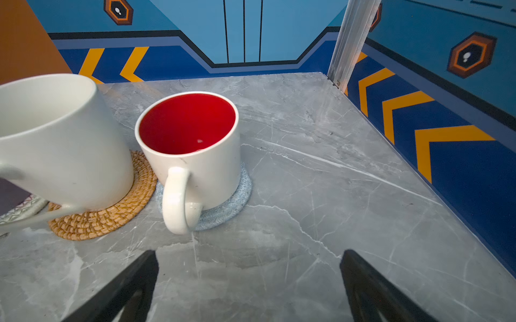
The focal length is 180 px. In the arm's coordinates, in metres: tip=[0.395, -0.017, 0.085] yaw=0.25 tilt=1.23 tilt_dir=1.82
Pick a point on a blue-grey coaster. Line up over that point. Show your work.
Blue-grey coaster: pixel (217, 215)
Spot straight below the gripper: (248, 289)
Error right in the picture ≈ -0.032 m
Error up in the picture ≈ 0.058 m
Picture right, in the arm's axes = (cos(yaw), sin(yaw)) = (cos(0.25), sin(0.25)) = (0.969, 0.247)
Picture up, in the arm's axes = (-sin(yaw), cos(yaw)) = (-0.247, 0.969)
Move = error right × picture right + error up × picture up = -0.032 × (0.969, 0.247) + 0.058 × (-0.247, 0.969) = (-0.045, 0.048) m
Target = tip + move = (0.395, -0.017) + (-0.045, 0.048) = (0.350, 0.031) m
Length of the move = √((-0.045)² + 0.048²) = 0.066 m
Lined up to begin with (within 0.02 m)? 0.066 ≥ 0.02, so no
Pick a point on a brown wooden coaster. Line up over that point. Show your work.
Brown wooden coaster: pixel (88, 225)
Spot straight below the gripper: (248, 289)
Error right in the picture ≈ -0.157 m
Error up in the picture ≈ 0.048 m
Picture right, in the arm's axes = (cos(yaw), sin(yaw)) = (cos(0.25), sin(0.25)) = (0.969, 0.247)
Picture up, in the arm's axes = (-sin(yaw), cos(yaw)) = (-0.247, 0.969)
Move = error right × picture right + error up × picture up = -0.157 × (0.969, 0.247) + 0.048 × (-0.247, 0.969) = (-0.164, 0.008) m
Target = tip + move = (0.395, -0.017) + (-0.164, 0.008) = (0.231, -0.009) m
Length of the move = √((-0.164)² + 0.008²) = 0.164 m
Lined up to begin with (within 0.02 m)? 0.164 ≥ 0.02, so no
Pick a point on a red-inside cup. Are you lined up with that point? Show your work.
Red-inside cup: pixel (190, 120)
Spot straight below the gripper: (248, 289)
Error right in the picture ≈ -0.064 m
Error up in the picture ≈ 0.131 m
Picture right, in the arm's axes = (cos(yaw), sin(yaw)) = (cos(0.25), sin(0.25)) = (0.969, 0.247)
Picture up, in the arm's axes = (-sin(yaw), cos(yaw)) = (-0.247, 0.969)
Move = error right × picture right + error up × picture up = -0.064 × (0.969, 0.247) + 0.131 × (-0.247, 0.969) = (-0.094, 0.111) m
Target = tip + move = (0.395, -0.017) + (-0.094, 0.111) = (0.301, 0.094) m
Length of the move = √((-0.094)² + 0.111²) = 0.145 m
Lined up (within 0.02 m)? 0.145 ≥ 0.02, so no
